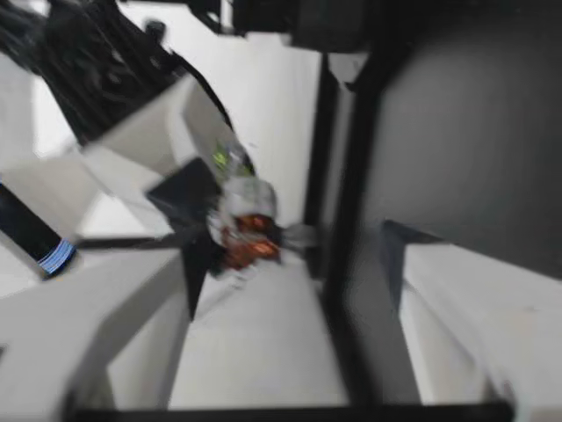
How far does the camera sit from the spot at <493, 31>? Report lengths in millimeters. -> 384 millimeters
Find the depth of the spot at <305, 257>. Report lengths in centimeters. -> 90.3 centimeters
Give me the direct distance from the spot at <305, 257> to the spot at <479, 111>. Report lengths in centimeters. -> 53.2 centimeters
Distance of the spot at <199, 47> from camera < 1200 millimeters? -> yes
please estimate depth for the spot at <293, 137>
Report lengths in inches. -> 37.9 inches
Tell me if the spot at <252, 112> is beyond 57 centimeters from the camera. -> yes
